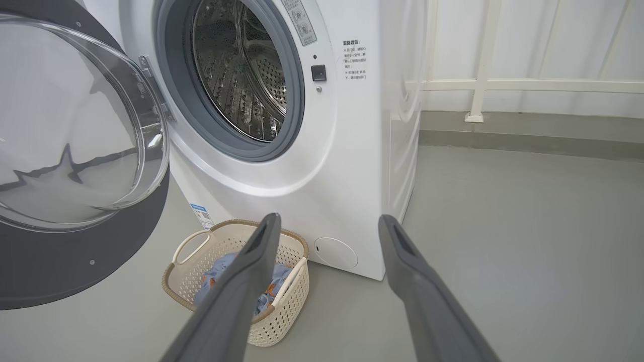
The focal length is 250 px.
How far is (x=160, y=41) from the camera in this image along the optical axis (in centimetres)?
43.3

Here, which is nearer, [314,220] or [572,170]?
[314,220]

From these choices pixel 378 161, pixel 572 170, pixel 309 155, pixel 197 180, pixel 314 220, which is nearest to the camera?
pixel 378 161

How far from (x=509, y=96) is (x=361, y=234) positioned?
994mm

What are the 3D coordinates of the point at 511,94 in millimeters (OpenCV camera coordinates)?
(782, -360, 1002)

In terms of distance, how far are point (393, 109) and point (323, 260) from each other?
0.366 m

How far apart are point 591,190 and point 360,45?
0.867m

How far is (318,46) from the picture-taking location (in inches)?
13.00

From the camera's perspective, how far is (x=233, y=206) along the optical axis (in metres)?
0.617

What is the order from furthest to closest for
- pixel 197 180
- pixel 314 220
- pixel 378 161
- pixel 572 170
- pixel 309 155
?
pixel 572 170
pixel 197 180
pixel 314 220
pixel 309 155
pixel 378 161

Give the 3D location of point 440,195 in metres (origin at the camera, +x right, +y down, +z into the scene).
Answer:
(0.373, 0.045, 0.780)

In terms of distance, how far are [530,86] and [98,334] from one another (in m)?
1.497

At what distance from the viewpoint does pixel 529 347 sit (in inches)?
15.90

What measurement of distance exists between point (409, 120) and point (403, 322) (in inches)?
16.15

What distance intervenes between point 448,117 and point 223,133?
0.948 m

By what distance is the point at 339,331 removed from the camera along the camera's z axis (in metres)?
0.478

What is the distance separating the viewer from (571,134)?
2.746 feet

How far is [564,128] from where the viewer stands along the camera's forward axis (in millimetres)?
873

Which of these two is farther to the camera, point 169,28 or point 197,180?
point 197,180

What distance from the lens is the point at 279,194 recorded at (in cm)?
51.4

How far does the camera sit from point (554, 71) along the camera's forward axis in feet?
2.826

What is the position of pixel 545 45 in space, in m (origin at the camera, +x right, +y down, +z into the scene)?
(0.792, -0.483, 0.840)
